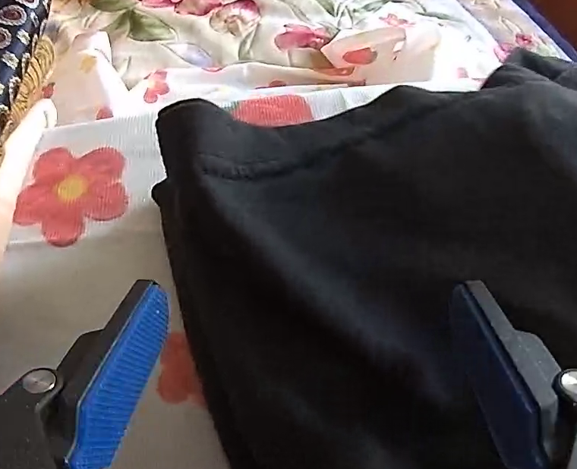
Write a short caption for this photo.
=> Gripper over dark cloth
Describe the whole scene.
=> A black piece of fabric with a stitched hem lies on a pale surface printed with red flowers. Two gripper fingers with blue pads reach in from the bottom corners. Behind the black fabric is a crumpled white cloth with a pink and green floral pattern, and some dark patterned material shows at the upper left.
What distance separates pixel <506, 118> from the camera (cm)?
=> Approx. 13.6 centimeters.
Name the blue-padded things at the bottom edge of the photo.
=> Gripper fingers
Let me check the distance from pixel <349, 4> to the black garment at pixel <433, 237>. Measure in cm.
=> Approx. 75.7 centimeters.
